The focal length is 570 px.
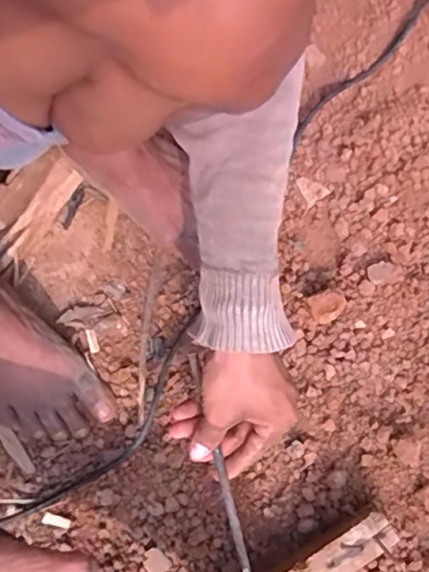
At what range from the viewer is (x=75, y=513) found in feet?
1.807

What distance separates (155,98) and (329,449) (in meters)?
0.384

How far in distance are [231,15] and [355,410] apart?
42.4 centimetres

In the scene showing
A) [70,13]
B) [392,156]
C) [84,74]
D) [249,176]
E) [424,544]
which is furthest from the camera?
[392,156]

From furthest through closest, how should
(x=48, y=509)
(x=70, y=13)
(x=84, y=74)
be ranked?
(x=48, y=509) > (x=84, y=74) > (x=70, y=13)

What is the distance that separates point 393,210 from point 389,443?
0.249 metres

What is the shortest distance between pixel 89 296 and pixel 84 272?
2.8cm

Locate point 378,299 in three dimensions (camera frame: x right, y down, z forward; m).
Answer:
(0.168, 0.014, 0.570)

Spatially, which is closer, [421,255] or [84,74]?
[84,74]

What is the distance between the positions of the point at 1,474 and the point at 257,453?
10.69 inches

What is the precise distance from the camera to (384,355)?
564mm

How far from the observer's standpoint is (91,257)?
0.635m

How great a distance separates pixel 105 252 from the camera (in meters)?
0.631

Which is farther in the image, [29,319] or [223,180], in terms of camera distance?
[29,319]

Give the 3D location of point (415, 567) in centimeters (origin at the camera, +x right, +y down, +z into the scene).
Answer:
(18.6, 26.1, 48.1)

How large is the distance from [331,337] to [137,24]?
16.57 inches

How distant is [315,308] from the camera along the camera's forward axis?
568 millimetres

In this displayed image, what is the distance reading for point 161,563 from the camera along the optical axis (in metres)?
0.522

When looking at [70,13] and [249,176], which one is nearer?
[70,13]

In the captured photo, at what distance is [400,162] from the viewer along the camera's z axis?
0.620 meters

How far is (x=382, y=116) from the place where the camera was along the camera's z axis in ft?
2.088

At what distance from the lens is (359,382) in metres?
0.553

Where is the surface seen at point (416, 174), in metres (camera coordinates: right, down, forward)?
(0.218, -0.119, 0.616)
